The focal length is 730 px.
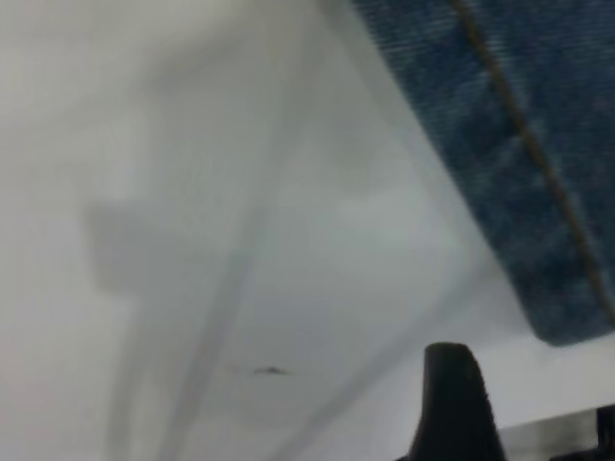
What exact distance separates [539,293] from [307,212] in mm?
67

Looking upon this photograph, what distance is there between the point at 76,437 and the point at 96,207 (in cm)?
7.5

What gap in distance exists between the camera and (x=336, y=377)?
20.6 cm

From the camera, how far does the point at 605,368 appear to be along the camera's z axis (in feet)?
0.716

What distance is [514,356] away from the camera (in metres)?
0.212

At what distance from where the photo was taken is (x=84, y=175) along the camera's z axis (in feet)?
0.559

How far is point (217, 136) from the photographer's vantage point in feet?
0.554

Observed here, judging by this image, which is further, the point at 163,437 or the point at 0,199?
the point at 163,437

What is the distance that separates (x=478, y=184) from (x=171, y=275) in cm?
7.9

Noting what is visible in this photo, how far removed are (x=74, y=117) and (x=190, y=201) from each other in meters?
0.032

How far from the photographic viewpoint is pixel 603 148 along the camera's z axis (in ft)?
0.573

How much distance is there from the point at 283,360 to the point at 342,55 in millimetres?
85

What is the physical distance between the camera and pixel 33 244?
178 mm

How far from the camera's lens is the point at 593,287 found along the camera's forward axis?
0.191 metres

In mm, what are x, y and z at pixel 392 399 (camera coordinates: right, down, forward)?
(25, 49, 213)

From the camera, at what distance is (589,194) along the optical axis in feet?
0.587

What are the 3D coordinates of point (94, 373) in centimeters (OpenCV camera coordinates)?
(-5.6, 3.8, 19.8)

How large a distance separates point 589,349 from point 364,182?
9.1 cm

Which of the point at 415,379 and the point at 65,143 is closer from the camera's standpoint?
the point at 65,143

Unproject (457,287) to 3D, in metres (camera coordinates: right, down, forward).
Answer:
(0.040, 0.015, 0.196)
